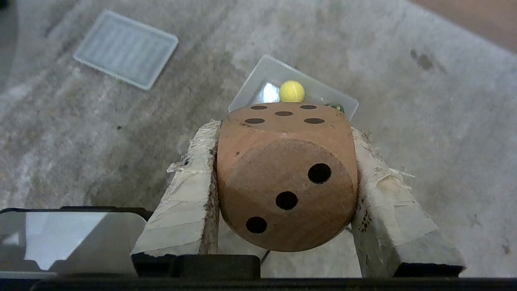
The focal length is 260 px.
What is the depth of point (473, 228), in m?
0.612
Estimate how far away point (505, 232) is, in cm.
61.0
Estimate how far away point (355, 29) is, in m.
0.744
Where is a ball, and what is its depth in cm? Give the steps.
Pixel: (291, 88)
Edge pixels: (279, 91), (304, 91)
Span in the image = 304 - 279 = 25 px
Actual span ~ 6.2 cm
Depth = focal length * actual span / span in the image = 260 * 6.2 / 25 = 64.5 cm
